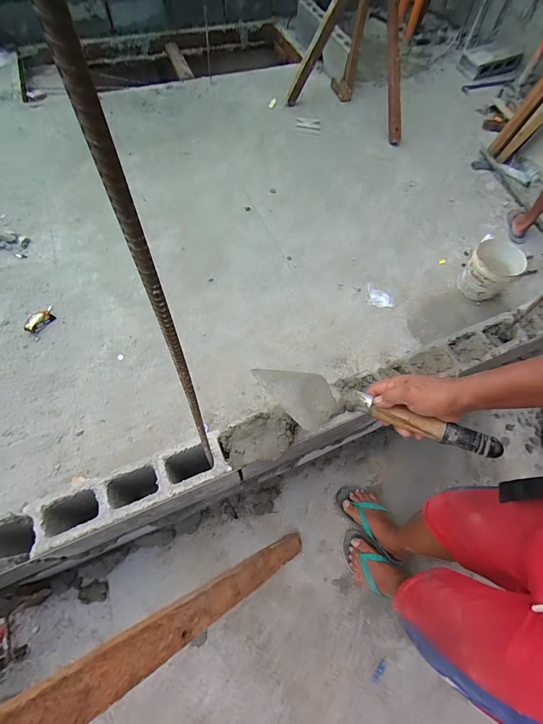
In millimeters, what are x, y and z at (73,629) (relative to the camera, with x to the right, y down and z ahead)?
(-544, 733, 909)

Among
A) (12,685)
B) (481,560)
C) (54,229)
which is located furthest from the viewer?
(54,229)

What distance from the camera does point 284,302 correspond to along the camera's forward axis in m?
1.466

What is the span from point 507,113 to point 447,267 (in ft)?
4.278

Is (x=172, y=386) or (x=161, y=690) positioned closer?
(x=161, y=690)

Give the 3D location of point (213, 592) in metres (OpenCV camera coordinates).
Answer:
(-0.100, 0.400, 0.575)

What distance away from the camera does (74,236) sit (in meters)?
1.662

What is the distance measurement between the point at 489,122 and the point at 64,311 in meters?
2.617

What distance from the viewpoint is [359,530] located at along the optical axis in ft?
3.427

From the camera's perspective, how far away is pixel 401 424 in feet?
1.563

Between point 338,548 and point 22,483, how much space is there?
3.333 feet

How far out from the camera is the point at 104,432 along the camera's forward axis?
1.150 metres

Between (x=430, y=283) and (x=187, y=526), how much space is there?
142.0cm

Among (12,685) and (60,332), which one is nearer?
(12,685)

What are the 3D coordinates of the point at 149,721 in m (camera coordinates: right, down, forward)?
(-0.306, 0.900, 0.829)

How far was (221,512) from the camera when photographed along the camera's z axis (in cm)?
103.8

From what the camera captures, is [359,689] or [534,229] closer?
[359,689]

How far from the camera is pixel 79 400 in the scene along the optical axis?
1195 mm

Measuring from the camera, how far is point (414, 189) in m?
1.802

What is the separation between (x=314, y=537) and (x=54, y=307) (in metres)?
1.343

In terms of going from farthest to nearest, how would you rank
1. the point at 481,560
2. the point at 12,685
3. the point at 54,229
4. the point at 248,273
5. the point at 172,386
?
1. the point at 54,229
2. the point at 248,273
3. the point at 172,386
4. the point at 12,685
5. the point at 481,560

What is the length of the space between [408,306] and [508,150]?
106.2cm

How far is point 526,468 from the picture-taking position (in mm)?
1185
